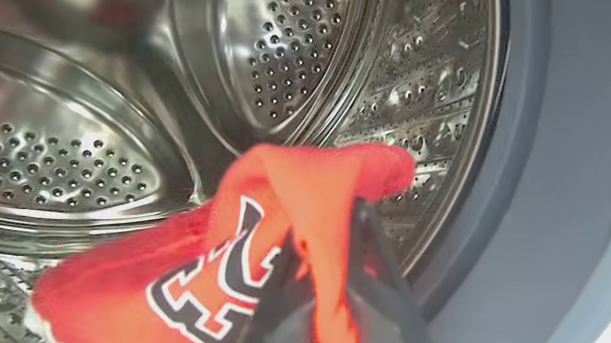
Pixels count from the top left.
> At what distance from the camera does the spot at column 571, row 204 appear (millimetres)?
It's 194 mm away.
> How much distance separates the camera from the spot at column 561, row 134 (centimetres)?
About 19.4 cm from the camera.
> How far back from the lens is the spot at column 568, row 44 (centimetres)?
Close to 17.8 cm.
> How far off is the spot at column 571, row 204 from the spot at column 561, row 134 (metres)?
~0.029 m
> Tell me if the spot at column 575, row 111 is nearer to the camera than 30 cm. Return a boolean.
True
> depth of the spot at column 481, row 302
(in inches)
9.1 in or so.
